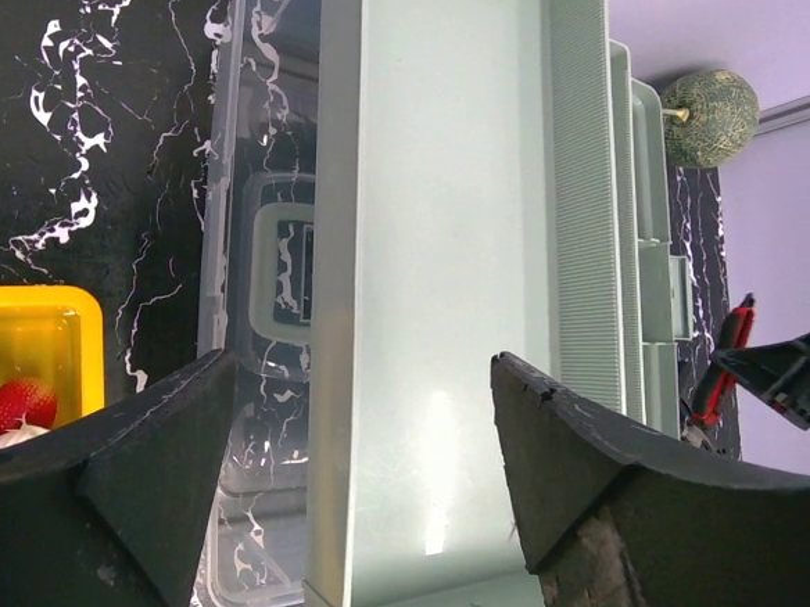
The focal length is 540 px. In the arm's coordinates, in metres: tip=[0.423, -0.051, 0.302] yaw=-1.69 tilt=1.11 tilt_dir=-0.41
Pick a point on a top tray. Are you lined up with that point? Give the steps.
Top tray: pixel (457, 230)
Going straight down, the gripper lands at: (164, 369)
Offset right in the image: about 0.110 m
Offset up in the image: about 0.076 m
Image right, in the arm's axes = (cos(yaw), sin(yaw)) = (cos(-1.69), sin(-1.69)) = (-0.119, -0.993)
Image up, in the arm's axes = (-sin(yaw), cos(yaw)) = (0.993, -0.119)
Move = offset right * image right + offset up * image up = 0.110 * (-0.119, -0.993) + 0.076 * (0.993, -0.119) = (0.062, -0.118) m
Target = tip + move = (0.423, -0.051) + (0.062, -0.118) = (0.485, -0.169) m
Length of the move = sqrt(0.062^2 + (-0.118)^2) = 0.133 m
Lined up (within 0.02 m)? 0.133 >= 0.02, so no
